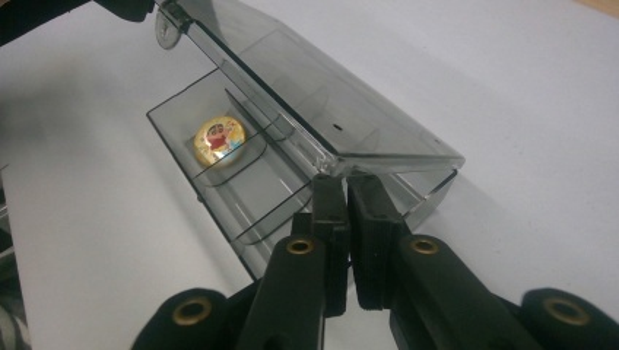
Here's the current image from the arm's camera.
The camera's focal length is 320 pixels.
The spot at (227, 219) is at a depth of 9.1 in.
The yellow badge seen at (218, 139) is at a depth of 10.0 in.
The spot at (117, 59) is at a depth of 13.8 in.
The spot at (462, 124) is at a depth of 9.4 in.
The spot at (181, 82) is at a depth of 12.4 in.
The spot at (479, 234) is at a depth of 7.8 in.
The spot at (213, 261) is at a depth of 8.6 in.
